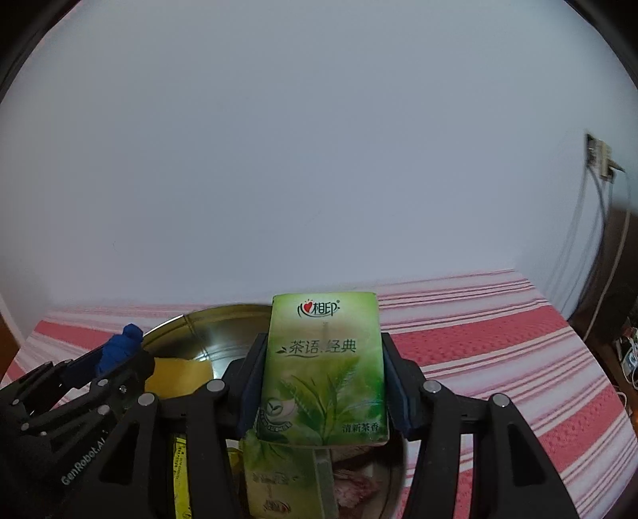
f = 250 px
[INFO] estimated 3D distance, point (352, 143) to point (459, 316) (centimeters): 30.8
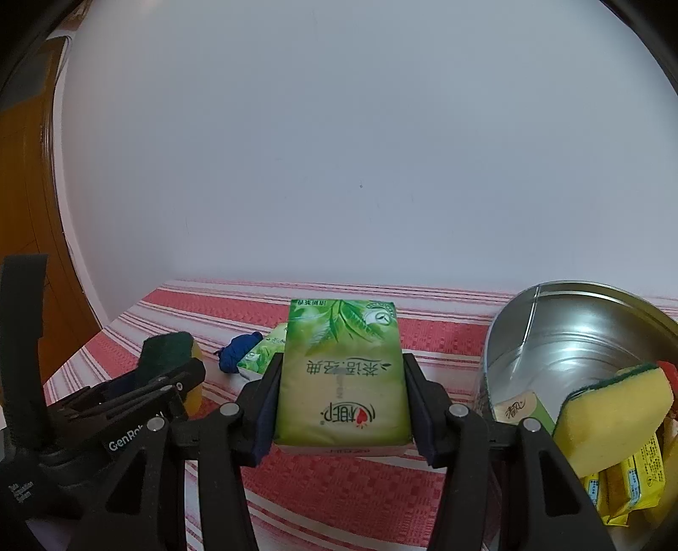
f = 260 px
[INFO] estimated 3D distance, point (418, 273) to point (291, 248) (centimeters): 19.8
